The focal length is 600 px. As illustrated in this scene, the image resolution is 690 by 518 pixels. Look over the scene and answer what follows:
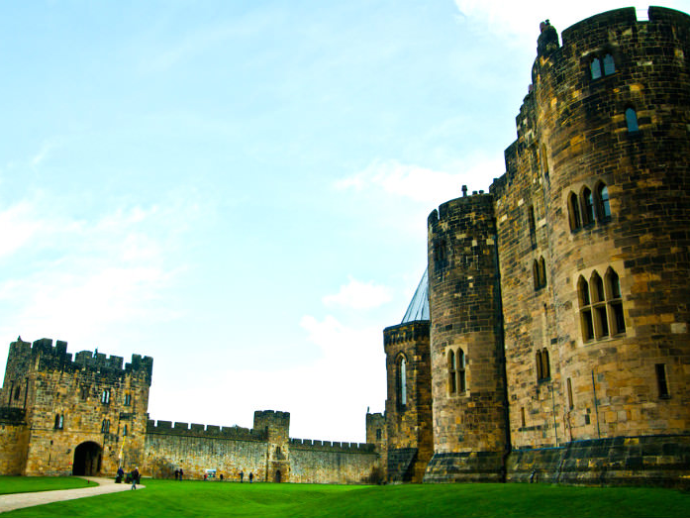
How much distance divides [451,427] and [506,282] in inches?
247

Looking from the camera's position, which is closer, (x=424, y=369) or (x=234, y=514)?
(x=234, y=514)

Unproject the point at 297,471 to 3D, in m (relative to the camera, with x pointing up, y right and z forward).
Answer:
(-18.79, -4.20, 53.36)

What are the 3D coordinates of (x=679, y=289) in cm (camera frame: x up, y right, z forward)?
(-73, 799, 1455)

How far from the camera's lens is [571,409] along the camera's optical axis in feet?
54.6

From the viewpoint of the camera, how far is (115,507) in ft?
67.2

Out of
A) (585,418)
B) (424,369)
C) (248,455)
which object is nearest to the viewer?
(585,418)

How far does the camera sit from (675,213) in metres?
15.1

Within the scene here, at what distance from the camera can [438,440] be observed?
2525cm

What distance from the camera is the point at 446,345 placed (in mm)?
25664

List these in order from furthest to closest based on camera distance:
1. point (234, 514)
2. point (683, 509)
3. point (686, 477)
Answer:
point (234, 514) > point (686, 477) > point (683, 509)

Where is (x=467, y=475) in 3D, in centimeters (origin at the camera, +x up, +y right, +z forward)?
(-824, 466, 2304)

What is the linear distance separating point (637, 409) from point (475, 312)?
431 inches

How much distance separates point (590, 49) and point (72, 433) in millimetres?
38527

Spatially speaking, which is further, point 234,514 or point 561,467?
point 234,514

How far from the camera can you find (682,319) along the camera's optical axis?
14357 mm

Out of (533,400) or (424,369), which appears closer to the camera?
(533,400)

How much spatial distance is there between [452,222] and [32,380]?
1189 inches

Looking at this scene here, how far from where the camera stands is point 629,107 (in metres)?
16.3

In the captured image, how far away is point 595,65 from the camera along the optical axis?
56.6ft

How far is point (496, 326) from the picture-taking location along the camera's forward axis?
24609 mm

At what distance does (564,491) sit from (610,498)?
153cm

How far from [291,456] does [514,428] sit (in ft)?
113
